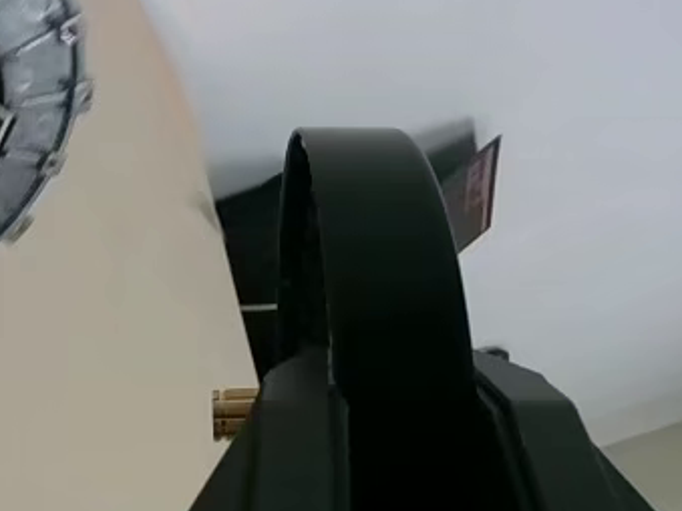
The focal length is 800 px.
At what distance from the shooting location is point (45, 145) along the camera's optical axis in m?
0.173

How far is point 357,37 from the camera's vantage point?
857 millimetres

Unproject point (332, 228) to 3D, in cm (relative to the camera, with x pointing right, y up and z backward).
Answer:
(-0.1, 0.3, -8.9)

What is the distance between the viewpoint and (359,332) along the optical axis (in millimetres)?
80

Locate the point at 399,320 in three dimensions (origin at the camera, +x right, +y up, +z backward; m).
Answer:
(0.006, -0.007, -0.081)

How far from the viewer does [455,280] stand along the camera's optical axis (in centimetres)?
8.4

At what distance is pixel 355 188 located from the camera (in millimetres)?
95

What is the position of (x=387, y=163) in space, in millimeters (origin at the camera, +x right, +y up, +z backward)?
(6, 11, -99)

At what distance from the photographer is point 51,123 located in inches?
6.71

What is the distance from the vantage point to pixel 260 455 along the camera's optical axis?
2.69 inches

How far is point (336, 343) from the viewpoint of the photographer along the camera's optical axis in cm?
8.0

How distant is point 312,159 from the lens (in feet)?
0.333
